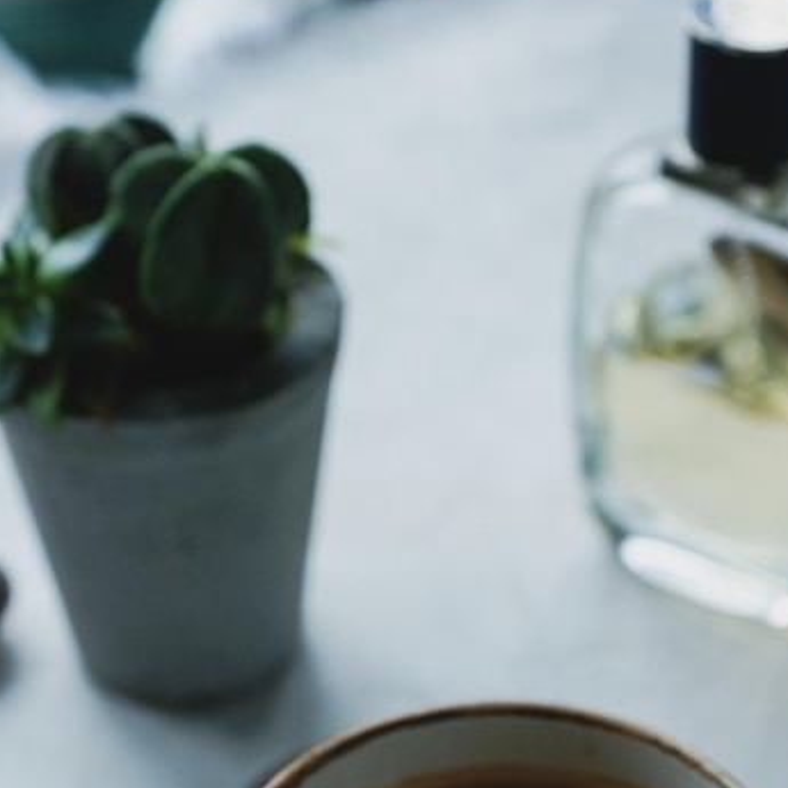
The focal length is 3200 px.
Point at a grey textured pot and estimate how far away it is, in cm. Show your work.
Pixel: (190, 519)
Edges: (108, 684), (318, 268)
Size in the image = √((318 − 108)² + (684 − 268)²) = 466 px
True size ≈ 8.1 cm
Depth = focal length × true size / size in the image = 3200 × 8.1 / 466 = 55.6 cm
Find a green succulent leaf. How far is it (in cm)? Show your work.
Pixel: (211, 252)
Edges: (195, 332), (231, 158)
Size in the image = √((231 − 195)² + (332 − 158)²) = 178 px
True size ≈ 2.9 cm
Depth = focal length × true size / size in the image = 3200 × 2.9 / 178 = 52.1 cm
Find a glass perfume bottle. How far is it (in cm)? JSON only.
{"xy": [743, 330], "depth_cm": 58.9}
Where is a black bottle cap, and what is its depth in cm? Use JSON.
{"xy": [752, 71], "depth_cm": 54.0}
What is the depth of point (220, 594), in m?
0.565
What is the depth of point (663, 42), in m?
0.767
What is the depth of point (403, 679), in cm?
57.8
